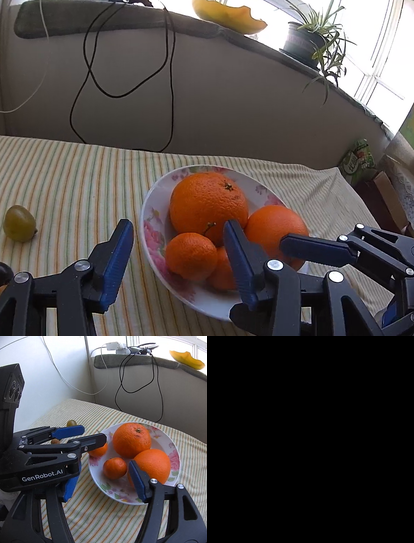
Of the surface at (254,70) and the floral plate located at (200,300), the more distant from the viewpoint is the surface at (254,70).
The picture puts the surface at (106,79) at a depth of 0.368 meters.
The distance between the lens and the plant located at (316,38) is 0.424 meters.
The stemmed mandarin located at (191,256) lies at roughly 0.139 meters from the camera.
